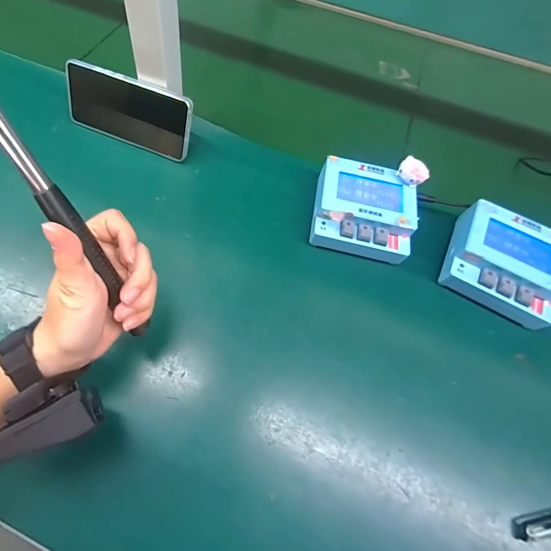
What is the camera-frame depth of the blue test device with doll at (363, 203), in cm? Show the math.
Edge pixels: (314, 198), (418, 223)
True size across the view ≈ 11.8 cm
Size in pixels = √((418 - 314)² + (223 - 198)²) = 107 px
Focal length ≈ 350 px
Distance = focal length · true size / size in pixels = 350 · 11.8 / 107 = 38.6 cm
